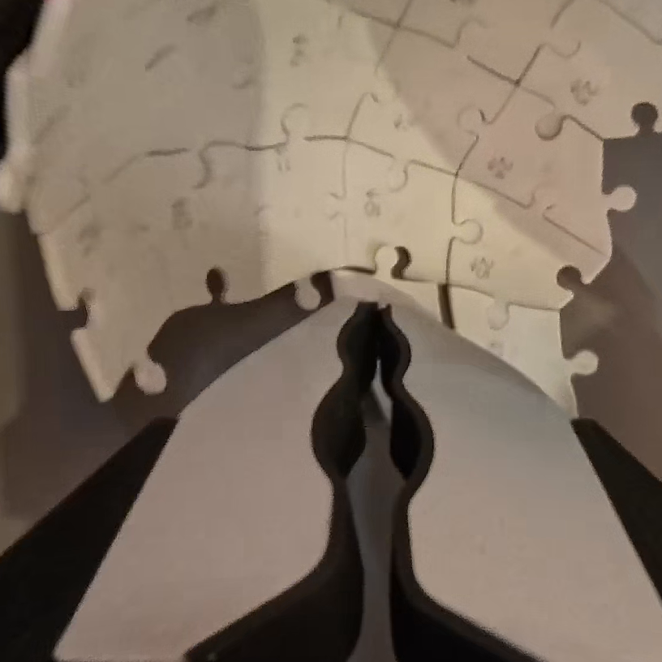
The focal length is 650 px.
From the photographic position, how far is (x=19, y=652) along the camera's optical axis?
65 millimetres

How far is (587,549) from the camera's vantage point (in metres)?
0.072

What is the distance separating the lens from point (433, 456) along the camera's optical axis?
87 mm

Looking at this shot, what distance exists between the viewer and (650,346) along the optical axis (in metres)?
0.167

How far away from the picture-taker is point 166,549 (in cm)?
7.5

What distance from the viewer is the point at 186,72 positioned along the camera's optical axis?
10.6 cm

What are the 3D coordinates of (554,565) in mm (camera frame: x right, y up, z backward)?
(26, -26, -70)

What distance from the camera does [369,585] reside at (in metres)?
0.145

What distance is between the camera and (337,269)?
0.496 feet

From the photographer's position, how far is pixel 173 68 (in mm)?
103
